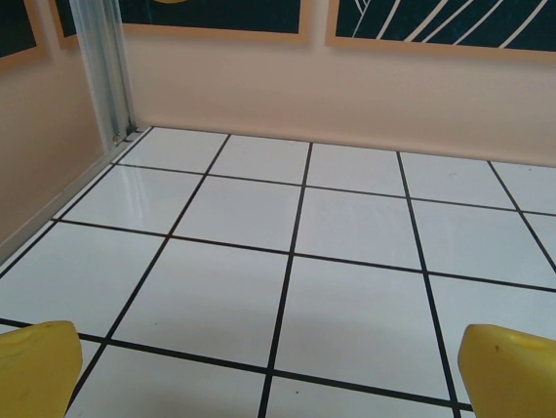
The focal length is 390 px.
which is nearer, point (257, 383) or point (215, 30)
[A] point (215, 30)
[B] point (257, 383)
B
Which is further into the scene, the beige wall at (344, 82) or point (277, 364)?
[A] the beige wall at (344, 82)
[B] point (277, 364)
A
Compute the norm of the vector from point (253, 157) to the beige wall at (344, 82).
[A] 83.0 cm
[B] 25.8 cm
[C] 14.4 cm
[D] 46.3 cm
C
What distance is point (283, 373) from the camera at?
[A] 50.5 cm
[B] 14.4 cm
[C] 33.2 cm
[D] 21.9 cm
D
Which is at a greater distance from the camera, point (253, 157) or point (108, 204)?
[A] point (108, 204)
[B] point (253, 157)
B
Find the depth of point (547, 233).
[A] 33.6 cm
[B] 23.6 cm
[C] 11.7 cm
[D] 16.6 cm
A
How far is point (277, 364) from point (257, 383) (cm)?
1.6 cm
